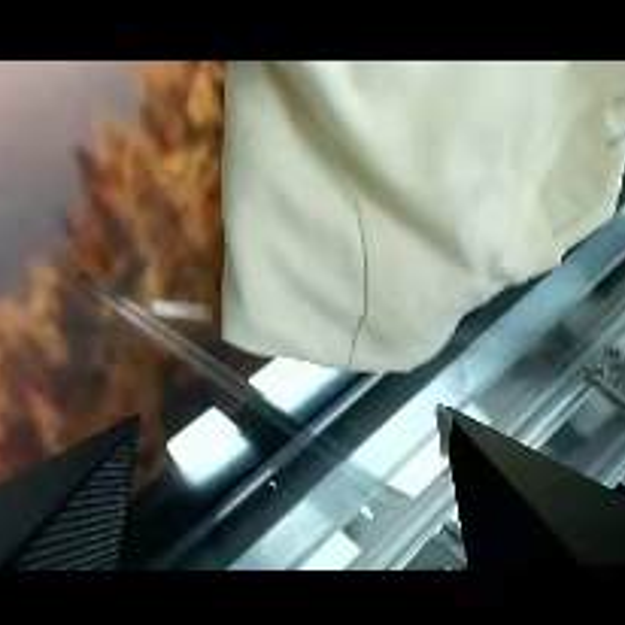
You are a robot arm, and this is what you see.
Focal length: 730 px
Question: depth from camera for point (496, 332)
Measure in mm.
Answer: About 488 mm.

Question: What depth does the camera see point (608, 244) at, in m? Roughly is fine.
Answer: About 0.54 m.

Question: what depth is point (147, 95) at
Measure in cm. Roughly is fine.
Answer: About 29 cm.

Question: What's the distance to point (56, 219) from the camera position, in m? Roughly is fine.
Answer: About 0.29 m.

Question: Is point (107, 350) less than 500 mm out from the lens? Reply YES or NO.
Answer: YES.

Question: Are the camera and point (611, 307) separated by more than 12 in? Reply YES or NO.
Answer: YES.

